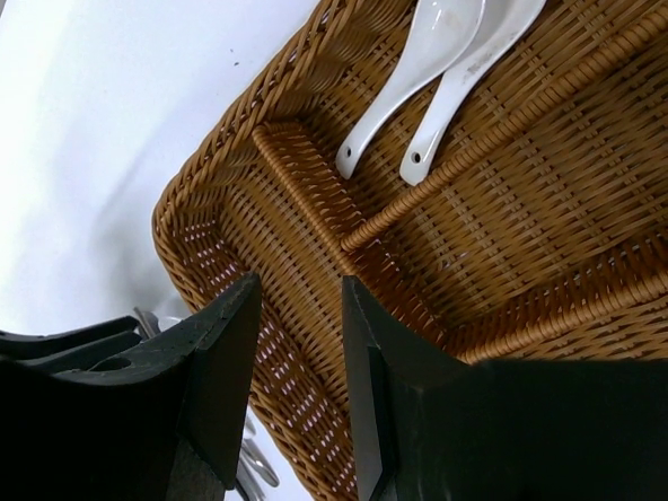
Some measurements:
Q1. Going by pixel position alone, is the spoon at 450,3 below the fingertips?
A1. No.

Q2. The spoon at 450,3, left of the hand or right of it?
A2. Right.

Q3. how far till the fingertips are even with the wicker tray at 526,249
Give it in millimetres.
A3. 69 millimetres.

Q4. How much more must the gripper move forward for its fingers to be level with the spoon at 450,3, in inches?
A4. 5.7 inches.

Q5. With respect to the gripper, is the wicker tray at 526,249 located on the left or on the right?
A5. Right.

